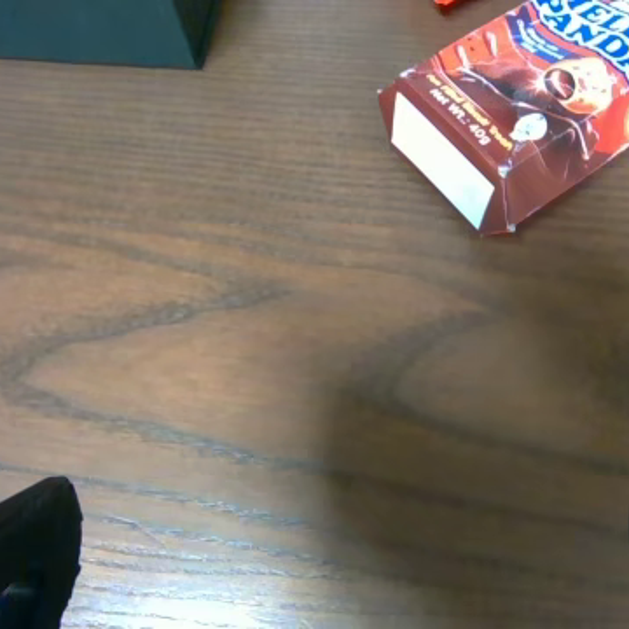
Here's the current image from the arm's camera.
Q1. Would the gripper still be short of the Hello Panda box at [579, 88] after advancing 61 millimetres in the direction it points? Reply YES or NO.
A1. YES

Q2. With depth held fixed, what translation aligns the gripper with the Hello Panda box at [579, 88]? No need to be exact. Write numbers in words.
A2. eighty-two millimetres right and sixty millimetres up

